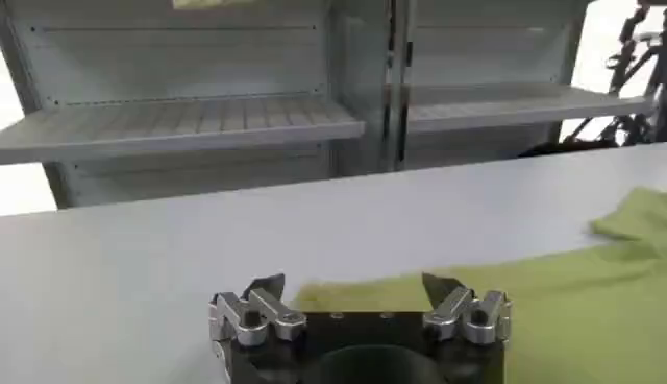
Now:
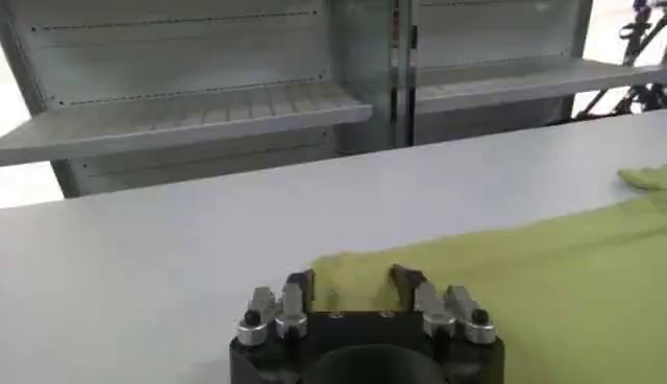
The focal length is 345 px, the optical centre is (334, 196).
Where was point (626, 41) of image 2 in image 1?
[612, 71]
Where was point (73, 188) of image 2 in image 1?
[62, 188]
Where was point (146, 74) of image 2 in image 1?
[143, 79]
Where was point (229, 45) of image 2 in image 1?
[228, 55]
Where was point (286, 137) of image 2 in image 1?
[279, 147]
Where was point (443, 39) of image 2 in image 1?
[438, 59]
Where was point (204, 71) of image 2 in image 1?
[202, 79]
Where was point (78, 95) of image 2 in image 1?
[73, 96]
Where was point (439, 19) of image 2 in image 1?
[434, 40]
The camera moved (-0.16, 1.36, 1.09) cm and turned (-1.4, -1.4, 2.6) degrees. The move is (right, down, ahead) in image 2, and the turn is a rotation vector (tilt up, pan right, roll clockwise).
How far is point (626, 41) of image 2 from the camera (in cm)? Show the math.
Same point in image 1: (612, 71)
Lens distortion: small
Corrected for the turn = (612, 71) rotated by (1.4, 1.4, -2.6) degrees = (623, 46)
Shift in y = 46 − 41 = 5 px, too small to triangulate
Estimated depth ≈ 137.4 cm
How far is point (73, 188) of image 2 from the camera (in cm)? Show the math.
Same point in image 1: (62, 188)
Lens distortion: small
Corrected for the turn = (62, 188) rotated by (1.4, 1.4, -2.6) degrees = (75, 192)
Shift in y = 192 − 188 = 4 px, too small to triangulate
Estimated depth ≈ 110.2 cm
